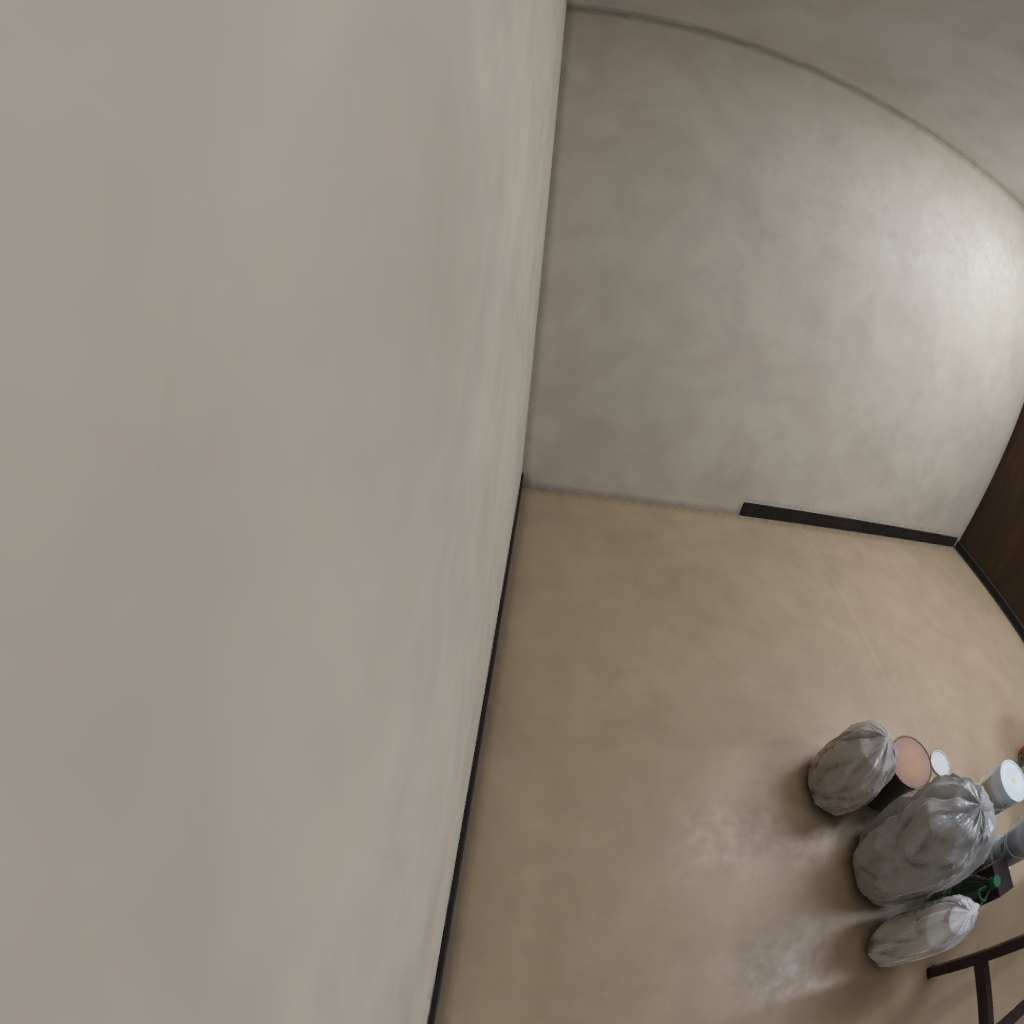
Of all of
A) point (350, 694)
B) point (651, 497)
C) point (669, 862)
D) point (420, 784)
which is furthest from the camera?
point (651, 497)

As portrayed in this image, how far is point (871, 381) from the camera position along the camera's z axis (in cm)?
189.3

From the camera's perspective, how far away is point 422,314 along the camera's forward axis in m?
0.232

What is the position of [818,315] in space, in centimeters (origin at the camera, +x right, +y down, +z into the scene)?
(154.5, -99.1, 176.9)

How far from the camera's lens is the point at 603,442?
2.326m

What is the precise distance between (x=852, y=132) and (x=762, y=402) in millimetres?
1589

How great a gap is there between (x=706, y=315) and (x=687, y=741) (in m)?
1.829

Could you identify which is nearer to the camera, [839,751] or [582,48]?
[839,751]

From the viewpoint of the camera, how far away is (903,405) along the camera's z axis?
6.303 feet

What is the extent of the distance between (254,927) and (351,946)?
0.495ft

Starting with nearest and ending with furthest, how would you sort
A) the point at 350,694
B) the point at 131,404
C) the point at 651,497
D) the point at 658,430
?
the point at 131,404 < the point at 350,694 < the point at 658,430 < the point at 651,497

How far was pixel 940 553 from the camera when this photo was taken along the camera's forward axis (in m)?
2.296

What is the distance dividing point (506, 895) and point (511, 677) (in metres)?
0.745

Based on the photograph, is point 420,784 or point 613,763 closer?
point 420,784

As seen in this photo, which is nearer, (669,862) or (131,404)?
(131,404)

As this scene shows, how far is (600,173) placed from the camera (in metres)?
1.575

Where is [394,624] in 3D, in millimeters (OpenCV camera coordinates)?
(-70, 67, 258)

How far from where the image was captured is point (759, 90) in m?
1.190

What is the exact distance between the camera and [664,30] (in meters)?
1.097

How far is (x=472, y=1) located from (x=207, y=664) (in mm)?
380

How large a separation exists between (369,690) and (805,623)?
2.143 meters

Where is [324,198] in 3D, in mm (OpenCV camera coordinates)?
(-57, -95, 106)

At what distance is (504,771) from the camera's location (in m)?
1.198
